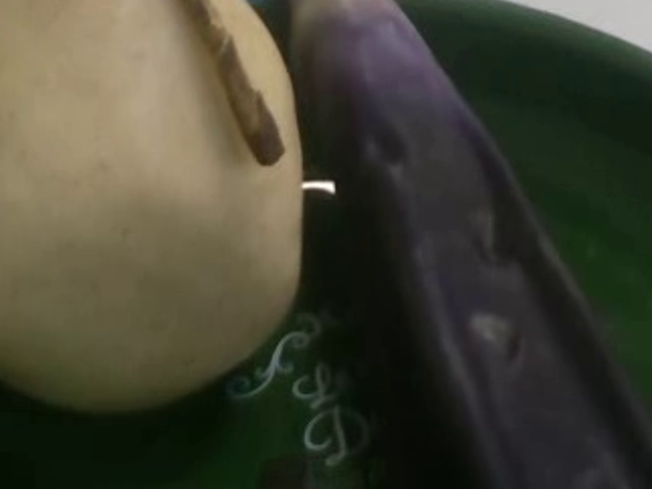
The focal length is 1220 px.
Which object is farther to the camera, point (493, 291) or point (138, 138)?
point (493, 291)

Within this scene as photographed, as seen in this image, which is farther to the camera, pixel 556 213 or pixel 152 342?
pixel 556 213

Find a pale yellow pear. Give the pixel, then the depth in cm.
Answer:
[112,166], 18.7 cm

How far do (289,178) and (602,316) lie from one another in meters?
0.092

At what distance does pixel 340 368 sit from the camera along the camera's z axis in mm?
250

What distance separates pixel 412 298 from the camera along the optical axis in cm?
21.9

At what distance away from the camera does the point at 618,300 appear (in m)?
0.268

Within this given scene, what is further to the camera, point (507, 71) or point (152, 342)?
point (507, 71)

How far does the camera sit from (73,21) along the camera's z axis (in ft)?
0.623

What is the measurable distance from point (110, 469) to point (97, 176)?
0.221ft

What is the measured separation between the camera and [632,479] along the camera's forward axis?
0.194 m

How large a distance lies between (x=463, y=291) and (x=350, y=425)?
0.133 feet

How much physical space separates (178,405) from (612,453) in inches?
3.43

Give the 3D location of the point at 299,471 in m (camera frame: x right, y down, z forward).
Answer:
(-0.004, 0.032, 0.170)

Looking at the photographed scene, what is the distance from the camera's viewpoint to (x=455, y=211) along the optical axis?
0.232 metres

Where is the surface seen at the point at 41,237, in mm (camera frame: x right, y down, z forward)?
(-44, -1, 189)

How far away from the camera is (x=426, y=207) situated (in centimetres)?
23.2

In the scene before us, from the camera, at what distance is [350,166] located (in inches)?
9.69

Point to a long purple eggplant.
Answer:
[513,348]
